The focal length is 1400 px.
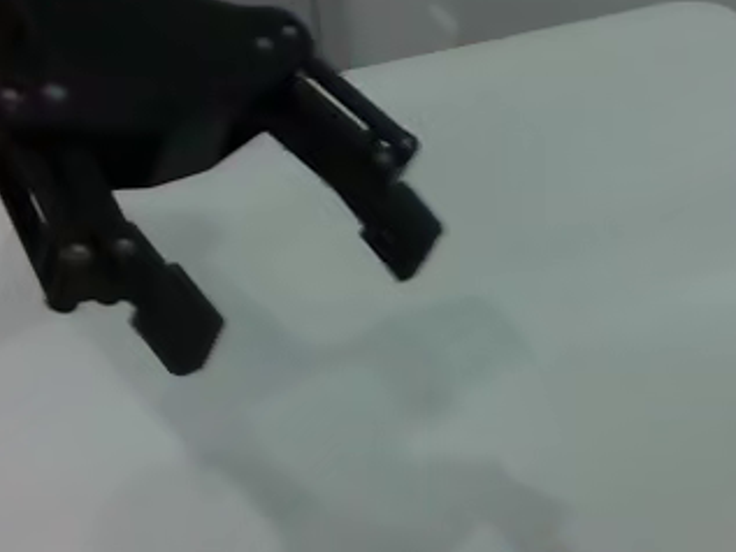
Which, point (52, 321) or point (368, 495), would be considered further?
point (52, 321)

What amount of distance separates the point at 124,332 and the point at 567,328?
0.178 metres

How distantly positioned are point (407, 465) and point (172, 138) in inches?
7.77

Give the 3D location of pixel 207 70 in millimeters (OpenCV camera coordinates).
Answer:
(-37, -47, 335)

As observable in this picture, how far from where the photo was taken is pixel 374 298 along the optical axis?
589 millimetres

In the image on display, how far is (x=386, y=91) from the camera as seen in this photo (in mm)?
765

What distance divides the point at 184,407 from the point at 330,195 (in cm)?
16.7

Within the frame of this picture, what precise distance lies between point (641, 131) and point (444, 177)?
0.355 feet

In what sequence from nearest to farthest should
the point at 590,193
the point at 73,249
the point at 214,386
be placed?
the point at 73,249 → the point at 214,386 → the point at 590,193

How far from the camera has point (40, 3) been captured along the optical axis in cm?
32.8

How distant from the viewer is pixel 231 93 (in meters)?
0.336

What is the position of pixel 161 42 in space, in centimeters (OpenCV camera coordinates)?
(-4.7, -5.3, 33.4)

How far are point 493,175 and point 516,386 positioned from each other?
17.3 cm

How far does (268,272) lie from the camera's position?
2.008 ft

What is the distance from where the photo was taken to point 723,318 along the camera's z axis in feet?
1.821

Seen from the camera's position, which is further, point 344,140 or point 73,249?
point 344,140

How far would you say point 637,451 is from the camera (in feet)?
1.602

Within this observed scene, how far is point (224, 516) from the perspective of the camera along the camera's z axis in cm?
47.9

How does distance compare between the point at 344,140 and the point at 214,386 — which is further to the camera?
the point at 214,386

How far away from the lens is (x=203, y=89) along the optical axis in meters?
0.332

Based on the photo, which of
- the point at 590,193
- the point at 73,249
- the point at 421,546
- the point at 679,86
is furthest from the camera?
the point at 679,86

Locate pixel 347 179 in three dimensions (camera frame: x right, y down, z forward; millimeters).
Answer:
(-5, -24, 358)

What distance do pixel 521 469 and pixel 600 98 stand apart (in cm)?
30.9
